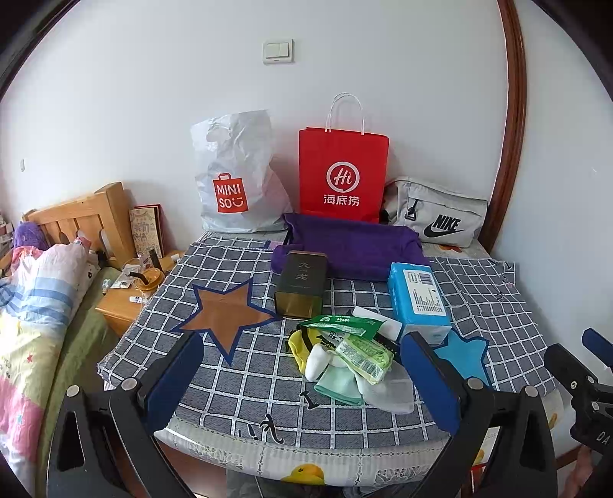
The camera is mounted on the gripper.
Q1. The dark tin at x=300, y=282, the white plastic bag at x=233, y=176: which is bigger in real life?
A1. white plastic bag

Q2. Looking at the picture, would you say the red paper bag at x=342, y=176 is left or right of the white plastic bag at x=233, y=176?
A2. right

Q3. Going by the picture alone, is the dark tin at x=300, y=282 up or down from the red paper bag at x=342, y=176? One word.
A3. down

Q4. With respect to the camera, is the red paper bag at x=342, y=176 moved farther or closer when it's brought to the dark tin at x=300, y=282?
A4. closer

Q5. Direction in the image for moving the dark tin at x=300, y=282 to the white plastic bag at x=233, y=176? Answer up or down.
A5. up

